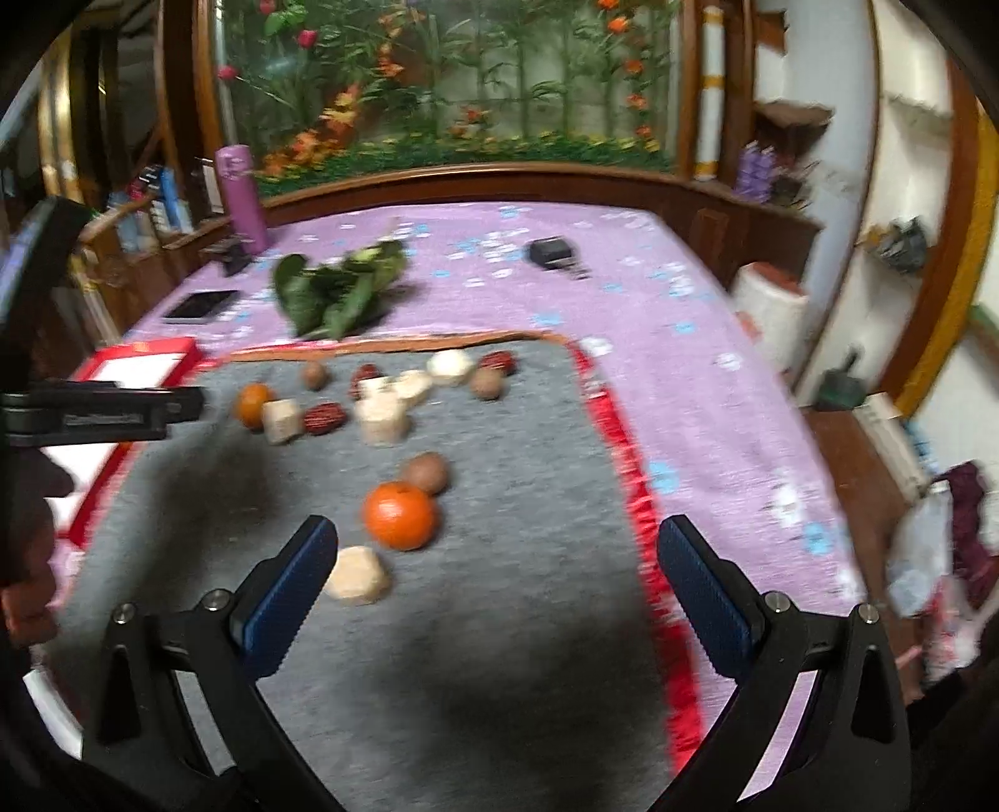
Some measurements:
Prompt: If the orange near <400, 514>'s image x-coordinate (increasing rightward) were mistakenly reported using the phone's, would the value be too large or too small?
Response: too small

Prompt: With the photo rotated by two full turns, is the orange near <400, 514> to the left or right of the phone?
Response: right

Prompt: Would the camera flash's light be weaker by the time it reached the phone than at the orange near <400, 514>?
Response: yes

